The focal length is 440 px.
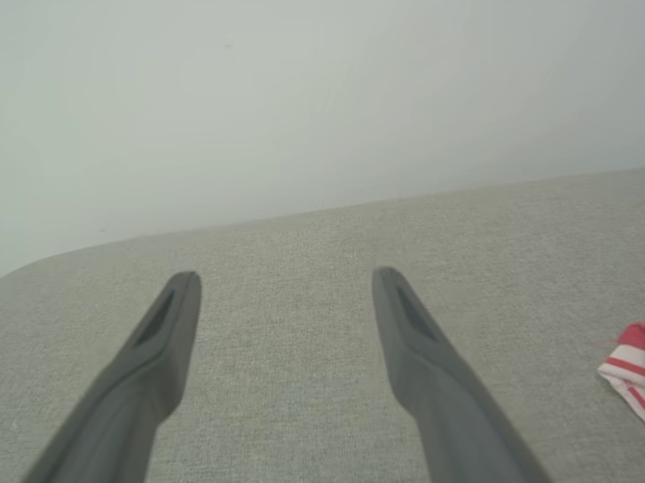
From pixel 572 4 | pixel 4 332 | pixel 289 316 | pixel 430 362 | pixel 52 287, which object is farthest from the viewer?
pixel 572 4

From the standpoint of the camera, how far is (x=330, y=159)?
2.062ft

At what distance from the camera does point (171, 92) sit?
59.2 cm

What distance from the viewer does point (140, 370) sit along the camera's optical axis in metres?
0.076

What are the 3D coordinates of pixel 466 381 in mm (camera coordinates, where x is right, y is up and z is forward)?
(24, -24, 73)

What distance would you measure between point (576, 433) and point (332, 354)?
5.07 inches

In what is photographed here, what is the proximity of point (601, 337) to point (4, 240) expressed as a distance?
85.0 cm

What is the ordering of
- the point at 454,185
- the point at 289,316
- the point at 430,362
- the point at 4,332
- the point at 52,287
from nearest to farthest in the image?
the point at 430,362 < the point at 289,316 < the point at 4,332 < the point at 52,287 < the point at 454,185

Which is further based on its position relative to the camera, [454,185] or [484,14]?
[454,185]

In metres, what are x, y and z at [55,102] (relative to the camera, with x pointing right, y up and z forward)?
(-0.379, 0.199, 0.601)

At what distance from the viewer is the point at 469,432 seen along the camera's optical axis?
0.214ft

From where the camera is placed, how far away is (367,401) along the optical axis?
228 mm

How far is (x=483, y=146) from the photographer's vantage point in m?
0.613

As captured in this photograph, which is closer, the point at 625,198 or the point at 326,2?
the point at 625,198

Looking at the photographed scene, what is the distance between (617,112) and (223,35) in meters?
0.532

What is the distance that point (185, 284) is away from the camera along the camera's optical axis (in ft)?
0.316

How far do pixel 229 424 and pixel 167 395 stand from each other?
0.163m

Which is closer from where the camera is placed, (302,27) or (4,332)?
(4,332)

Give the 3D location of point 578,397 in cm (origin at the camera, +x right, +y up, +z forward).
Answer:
(12.5, -7.6, 21.1)

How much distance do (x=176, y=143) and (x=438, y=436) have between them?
24.68 inches

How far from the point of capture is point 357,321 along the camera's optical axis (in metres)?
0.283

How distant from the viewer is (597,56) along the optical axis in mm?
555

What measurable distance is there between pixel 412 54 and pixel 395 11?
56 mm
